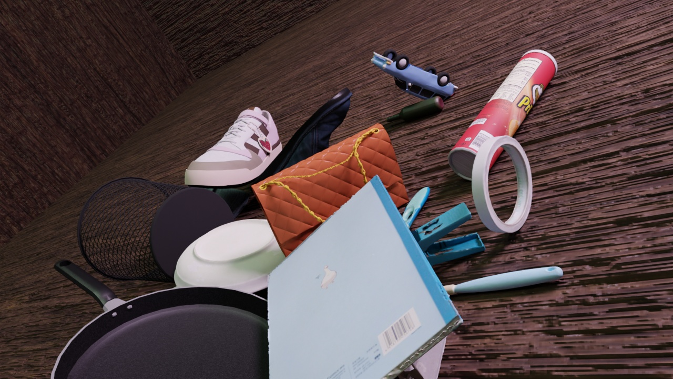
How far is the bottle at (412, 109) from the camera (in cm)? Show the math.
Edge pixels: (386, 120), (443, 102)
Real span across the line of sight ≈ 10.0 cm
Span in the image = √((443 - 386)² + (120 - 102)²) = 60 px
Focal length ≈ 480 px
Depth = focal length · real span / span in the image = 480 · 10.0 / 60 = 80.0 cm
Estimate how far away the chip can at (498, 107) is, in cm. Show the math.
Edge pixels: (549, 53), (458, 174)
Real span across the line of sight ≈ 19.3 cm
Span in the image = √((549 - 458)² + (174 - 53)²) = 151 px
Depth = focal length · real span / span in the image = 480 · 19.3 / 151 = 61.4 cm
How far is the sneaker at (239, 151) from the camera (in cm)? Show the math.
Edge pixels: (267, 111), (193, 185)
Real span across the line of sight ≈ 19.8 cm
Span in the image = √((267 - 193)² + (185 - 111)²) = 105 px
Depth = focal length · real span / span in the image = 480 · 19.8 / 105 = 90.5 cm
